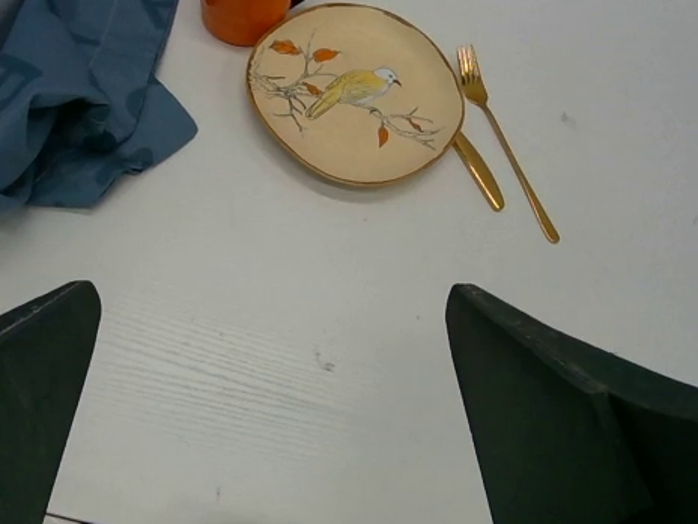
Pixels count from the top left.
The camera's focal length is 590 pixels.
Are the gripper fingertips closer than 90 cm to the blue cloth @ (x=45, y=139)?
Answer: yep
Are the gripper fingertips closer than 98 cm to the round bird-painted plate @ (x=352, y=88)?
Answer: yep
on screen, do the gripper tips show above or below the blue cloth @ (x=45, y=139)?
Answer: below
